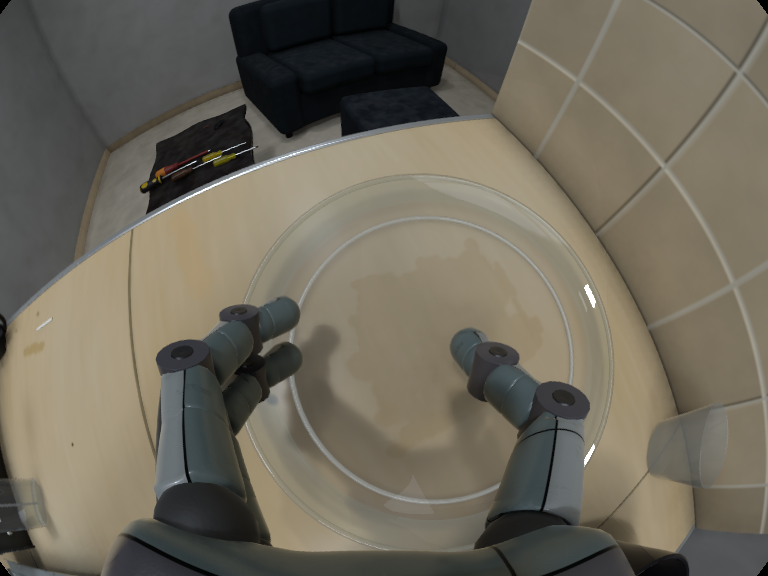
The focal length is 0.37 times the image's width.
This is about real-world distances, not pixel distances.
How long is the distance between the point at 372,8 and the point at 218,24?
114.8cm

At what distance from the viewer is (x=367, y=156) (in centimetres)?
22.2

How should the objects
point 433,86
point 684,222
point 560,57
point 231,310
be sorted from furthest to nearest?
point 433,86 > point 560,57 > point 684,222 > point 231,310

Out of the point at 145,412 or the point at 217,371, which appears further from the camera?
the point at 145,412

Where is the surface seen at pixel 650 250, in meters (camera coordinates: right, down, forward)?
(0.216, -0.030, 0.157)

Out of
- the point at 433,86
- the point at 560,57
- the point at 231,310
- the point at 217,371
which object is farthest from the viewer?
the point at 433,86

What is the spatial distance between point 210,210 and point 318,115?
162.2 cm

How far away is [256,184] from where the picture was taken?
0.204 meters

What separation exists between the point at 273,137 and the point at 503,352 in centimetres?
184.9

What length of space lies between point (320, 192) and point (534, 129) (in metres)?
0.217

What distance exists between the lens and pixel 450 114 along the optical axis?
3.378 feet

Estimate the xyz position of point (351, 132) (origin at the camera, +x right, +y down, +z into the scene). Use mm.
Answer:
(-137, -657, 1073)

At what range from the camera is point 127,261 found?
17.0 centimetres

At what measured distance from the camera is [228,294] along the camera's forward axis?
0.548 feet

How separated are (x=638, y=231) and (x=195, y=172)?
1.135 metres

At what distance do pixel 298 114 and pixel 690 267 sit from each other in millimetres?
1704

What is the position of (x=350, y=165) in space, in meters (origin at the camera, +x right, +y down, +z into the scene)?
(-0.027, -0.100, 0.216)

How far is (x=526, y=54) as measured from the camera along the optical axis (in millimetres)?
181

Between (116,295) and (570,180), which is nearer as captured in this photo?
(116,295)

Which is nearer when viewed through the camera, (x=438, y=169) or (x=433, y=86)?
(x=438, y=169)

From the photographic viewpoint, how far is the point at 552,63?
0.163m

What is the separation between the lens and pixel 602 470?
131mm

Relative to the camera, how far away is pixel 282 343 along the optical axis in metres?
0.125
